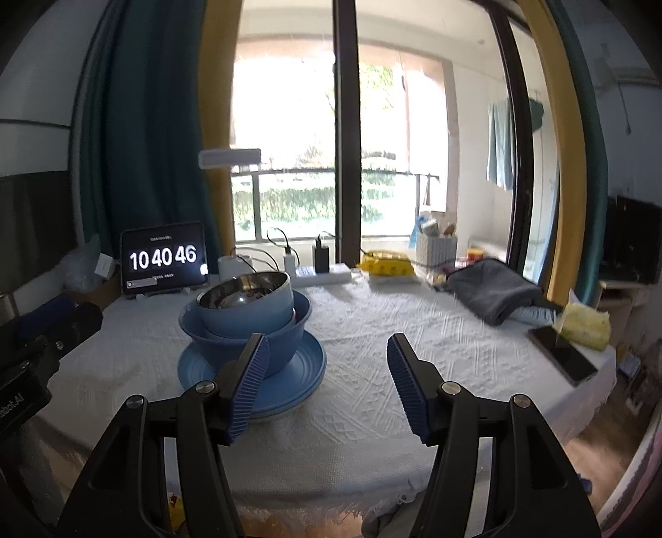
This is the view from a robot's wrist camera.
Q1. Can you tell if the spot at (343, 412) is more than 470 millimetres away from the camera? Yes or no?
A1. no

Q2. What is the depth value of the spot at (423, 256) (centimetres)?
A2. about 67.5 centimetres

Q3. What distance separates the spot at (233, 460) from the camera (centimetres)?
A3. about 19.2 centimetres

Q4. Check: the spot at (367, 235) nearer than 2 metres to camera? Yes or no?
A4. no

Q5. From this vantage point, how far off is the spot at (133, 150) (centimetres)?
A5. about 49.0 centimetres

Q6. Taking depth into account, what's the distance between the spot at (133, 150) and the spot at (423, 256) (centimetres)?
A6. about 86.7 centimetres

